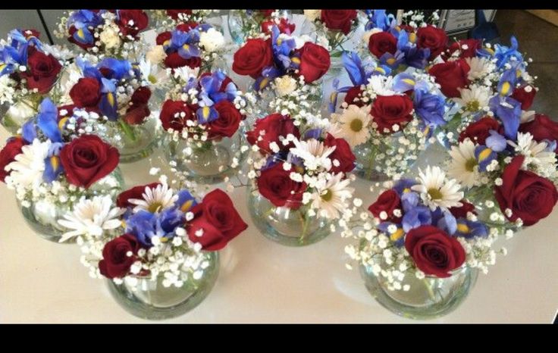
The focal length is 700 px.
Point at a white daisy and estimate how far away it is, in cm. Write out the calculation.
Pixel: (91, 217)
Edges: (60, 224), (124, 209)
Size in pixels = sqrt((124 - 60)^2 + (224 - 209)^2) = 66 px
Physical size ≈ 7.2 cm
Distance = focal length * physical size / size in pixels = 700 * 7.2 / 66 = 76.4 cm
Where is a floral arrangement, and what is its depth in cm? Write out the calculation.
Pixel: (153, 233)
Edges: (65, 238), (247, 226)
Size in pixels = sqrt((247 - 65)^2 + (238 - 226)^2) = 182 px
Physical size ≈ 19.5 cm
Distance = focal length * physical size / size in pixels = 700 * 19.5 / 182 = 75.0 cm
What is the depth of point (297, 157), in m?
0.796
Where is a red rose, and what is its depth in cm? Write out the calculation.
Pixel: (525, 194)
Edges: (503, 170), (546, 216)
Size in pixels = sqrt((546 - 503)^2 + (216 - 170)^2) = 63 px
Physical size ≈ 7.0 cm
Distance = focal length * physical size / size in pixels = 700 * 7.0 / 63 = 77.8 cm
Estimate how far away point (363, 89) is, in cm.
91.4
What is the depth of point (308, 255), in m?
0.900
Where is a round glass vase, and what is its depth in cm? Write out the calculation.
Pixel: (421, 293)
Edges: (371, 293), (471, 288)
Size in pixels = sqrt((471 - 371)^2 + (293 - 288)^2) = 100 px
Physical size ≈ 11.9 cm
Distance = focal length * physical size / size in pixels = 700 * 11.9 / 100 = 83.3 cm
